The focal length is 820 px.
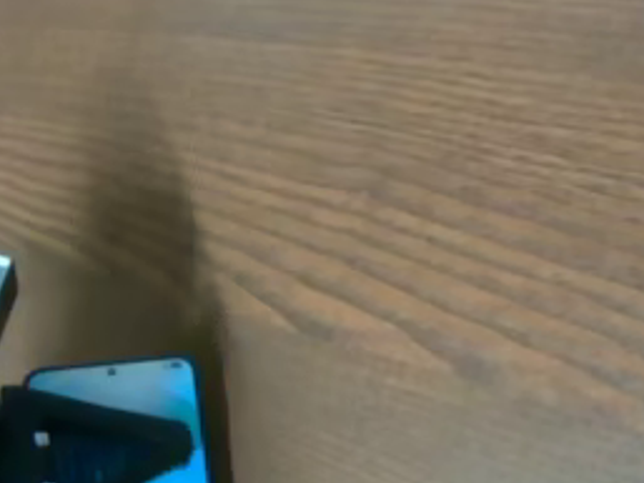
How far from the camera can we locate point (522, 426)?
0.999ft

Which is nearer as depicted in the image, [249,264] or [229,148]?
[249,264]

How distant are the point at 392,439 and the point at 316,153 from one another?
0.146 meters

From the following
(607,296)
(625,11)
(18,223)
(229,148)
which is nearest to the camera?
(607,296)

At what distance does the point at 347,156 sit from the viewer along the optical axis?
39.4cm

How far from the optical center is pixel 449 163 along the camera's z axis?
360 mm

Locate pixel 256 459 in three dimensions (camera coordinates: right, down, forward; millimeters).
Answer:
(-29, 100, 371)

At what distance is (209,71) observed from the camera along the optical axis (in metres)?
0.465

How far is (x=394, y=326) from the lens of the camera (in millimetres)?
350

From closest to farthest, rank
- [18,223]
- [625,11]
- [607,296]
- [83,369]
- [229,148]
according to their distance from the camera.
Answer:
[607,296]
[625,11]
[83,369]
[229,148]
[18,223]

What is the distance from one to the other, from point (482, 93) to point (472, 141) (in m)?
0.022

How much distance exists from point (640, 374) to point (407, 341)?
0.100m

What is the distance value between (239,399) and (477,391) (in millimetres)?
122

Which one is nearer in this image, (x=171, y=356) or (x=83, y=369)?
(x=83, y=369)

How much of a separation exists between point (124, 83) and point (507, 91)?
247 mm

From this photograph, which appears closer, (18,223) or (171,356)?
(171,356)

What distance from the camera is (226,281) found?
0.413 metres

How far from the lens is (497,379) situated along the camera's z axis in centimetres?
31.6

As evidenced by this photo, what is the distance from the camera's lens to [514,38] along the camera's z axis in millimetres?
360

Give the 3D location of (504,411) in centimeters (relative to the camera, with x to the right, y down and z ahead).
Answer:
(7.2, 6.7, 31.1)

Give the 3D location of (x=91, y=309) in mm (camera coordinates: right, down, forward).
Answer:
(-124, 38, 463)

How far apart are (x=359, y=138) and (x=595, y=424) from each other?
0.577 feet

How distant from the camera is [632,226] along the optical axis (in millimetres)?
304
